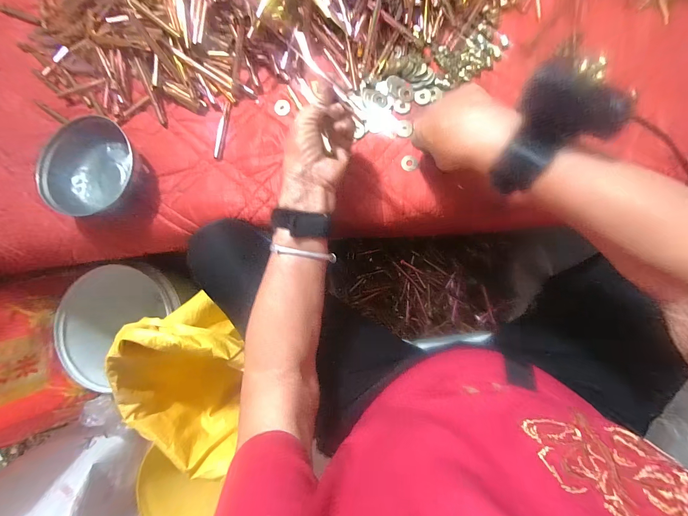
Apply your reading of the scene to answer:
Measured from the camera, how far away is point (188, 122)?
46.4 cm

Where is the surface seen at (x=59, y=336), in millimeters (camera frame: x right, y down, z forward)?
(-629, 173, 672)

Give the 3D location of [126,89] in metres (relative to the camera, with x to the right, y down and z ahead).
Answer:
(-0.336, -0.259, 0.469)

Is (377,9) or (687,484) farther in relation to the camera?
(377,9)

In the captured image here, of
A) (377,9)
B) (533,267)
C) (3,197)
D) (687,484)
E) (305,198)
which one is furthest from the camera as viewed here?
(533,267)

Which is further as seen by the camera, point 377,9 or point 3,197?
point 3,197

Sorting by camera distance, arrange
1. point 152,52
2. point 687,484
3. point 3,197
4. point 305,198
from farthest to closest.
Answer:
point 3,197 → point 152,52 → point 305,198 → point 687,484

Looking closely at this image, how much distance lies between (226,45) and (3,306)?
69.2 cm

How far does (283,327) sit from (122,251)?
369 millimetres

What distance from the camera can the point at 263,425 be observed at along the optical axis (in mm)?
266

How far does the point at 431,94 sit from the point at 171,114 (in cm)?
38.9

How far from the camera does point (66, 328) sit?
68.1 centimetres

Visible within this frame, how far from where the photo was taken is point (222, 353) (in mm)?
454

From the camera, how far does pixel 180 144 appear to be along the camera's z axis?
462mm

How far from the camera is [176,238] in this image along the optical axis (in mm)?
457

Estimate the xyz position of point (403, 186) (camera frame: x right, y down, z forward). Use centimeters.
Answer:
(8.1, -9.7, 41.1)

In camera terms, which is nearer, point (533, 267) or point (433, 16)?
point (433, 16)

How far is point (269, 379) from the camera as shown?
29.1cm

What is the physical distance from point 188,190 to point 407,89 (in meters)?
0.348

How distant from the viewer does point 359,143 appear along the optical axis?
42.5 cm

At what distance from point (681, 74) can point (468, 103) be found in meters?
0.335

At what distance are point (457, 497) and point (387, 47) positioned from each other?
1.696 feet

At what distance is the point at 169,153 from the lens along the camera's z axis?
46.1 centimetres
